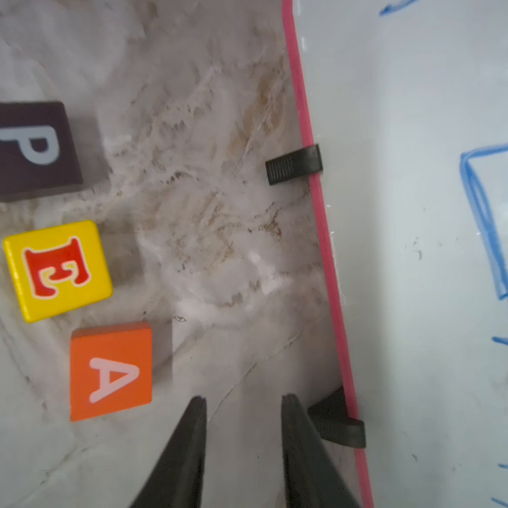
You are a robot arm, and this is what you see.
The block at pixel (54,258) and the cube at pixel (22,132) differ in distance from the gripper's fingertips, and the farther object is the cube.
With the cube at pixel (22,132) as the reference, the whiteboard at pixel (488,101) lies to the right in the picture.
Looking at the image, the block at pixel (54,258) is positioned relative to the whiteboard at pixel (488,101) in this vertical direction: down.
